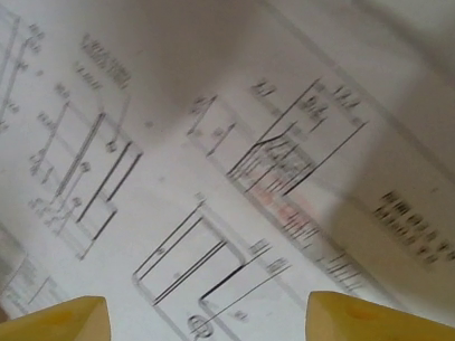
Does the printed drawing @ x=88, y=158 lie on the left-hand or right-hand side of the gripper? left
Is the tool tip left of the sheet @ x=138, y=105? no
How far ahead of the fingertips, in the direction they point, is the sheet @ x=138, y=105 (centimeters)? 4.7 cm
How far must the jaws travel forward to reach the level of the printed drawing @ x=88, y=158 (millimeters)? 60 mm
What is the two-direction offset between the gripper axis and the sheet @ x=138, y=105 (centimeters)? left: 1.8 cm, up: 3.0 cm
